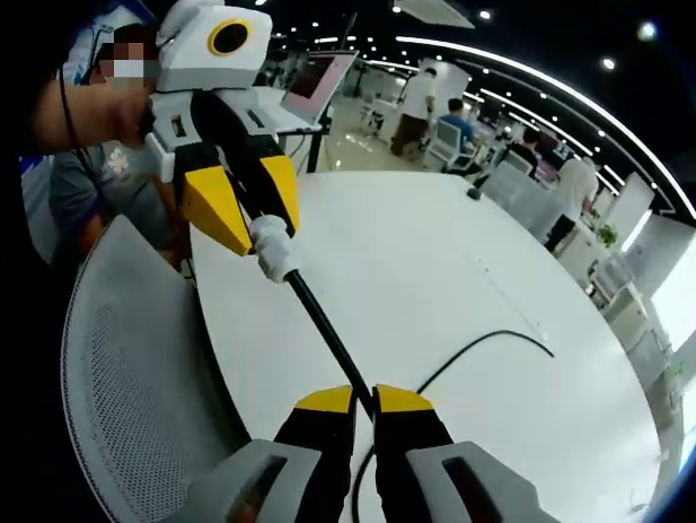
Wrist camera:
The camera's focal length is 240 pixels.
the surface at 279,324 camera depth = 316 millimetres
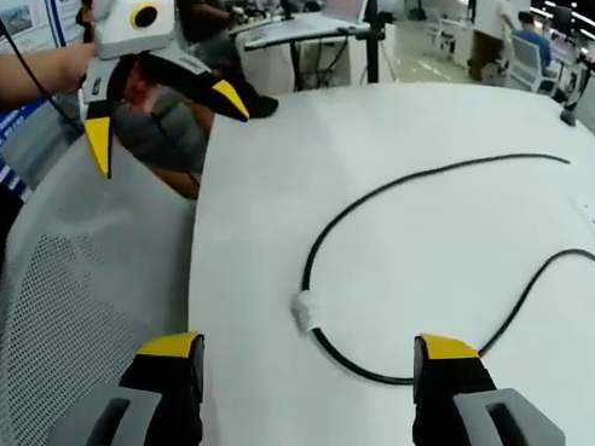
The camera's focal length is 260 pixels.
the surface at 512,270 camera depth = 200 millimetres
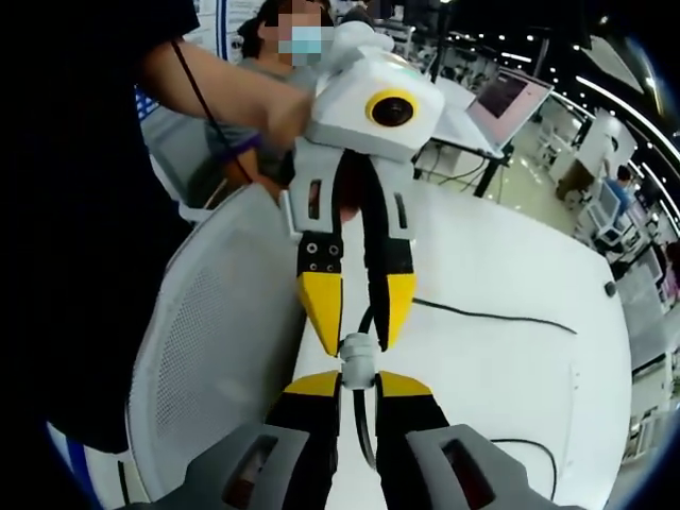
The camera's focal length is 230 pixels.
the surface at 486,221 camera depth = 478 millimetres
